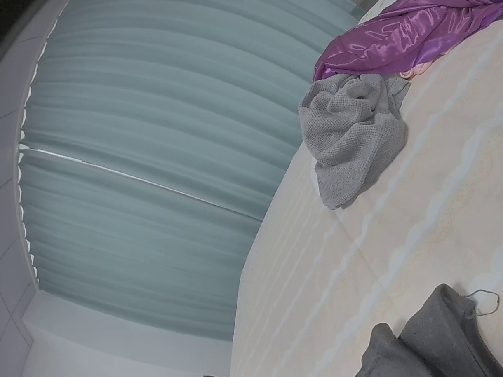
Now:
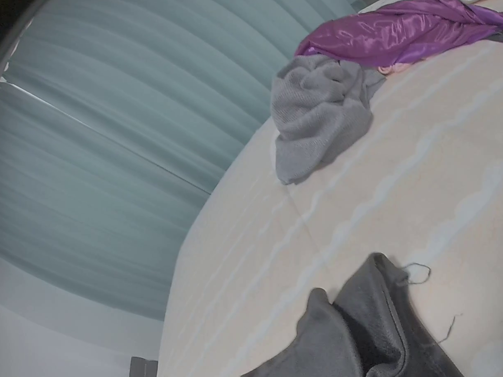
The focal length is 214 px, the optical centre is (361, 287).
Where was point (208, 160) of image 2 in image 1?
[254, 189]
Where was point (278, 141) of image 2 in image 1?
[318, 168]
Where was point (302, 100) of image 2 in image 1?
[333, 125]
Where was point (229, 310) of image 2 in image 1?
[295, 337]
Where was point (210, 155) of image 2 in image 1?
[255, 185]
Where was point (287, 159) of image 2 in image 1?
[330, 185]
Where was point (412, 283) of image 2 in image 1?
[481, 314]
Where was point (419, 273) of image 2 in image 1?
[487, 301]
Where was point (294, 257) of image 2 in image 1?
[353, 286]
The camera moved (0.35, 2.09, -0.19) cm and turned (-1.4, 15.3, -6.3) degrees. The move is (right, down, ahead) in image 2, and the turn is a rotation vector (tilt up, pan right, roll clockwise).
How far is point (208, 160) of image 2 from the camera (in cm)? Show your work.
Same point in image 1: (254, 189)
Lens distortion: too large to triangulate
Depth by eye ≈ 106.7 cm
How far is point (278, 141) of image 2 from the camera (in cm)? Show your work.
Same point in image 1: (318, 168)
Lens distortion: too large to triangulate
Depth by eye ≈ 27.1 cm
